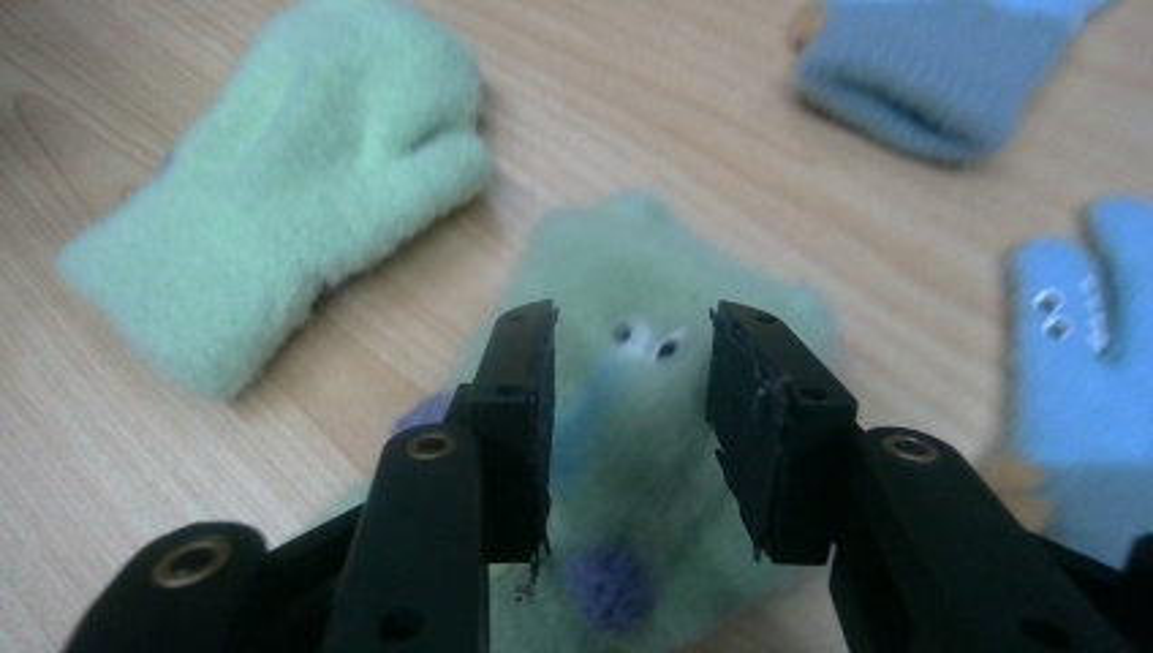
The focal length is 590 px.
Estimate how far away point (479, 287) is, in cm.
15.1
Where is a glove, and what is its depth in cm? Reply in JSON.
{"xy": [1083, 292], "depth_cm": 13.7}
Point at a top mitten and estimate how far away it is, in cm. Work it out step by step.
Pixel: (333, 153)
Edges: (134, 346), (448, 33)
Size in pixels = √((448 - 134)² + (346 - 33)²) = 443 px
Physical size ≈ 10.7 cm
Distance from the camera = focal length · physical size / size in pixels = 590 · 10.7 / 443 = 14.3 cm
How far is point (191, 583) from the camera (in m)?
0.052
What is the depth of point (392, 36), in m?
0.151
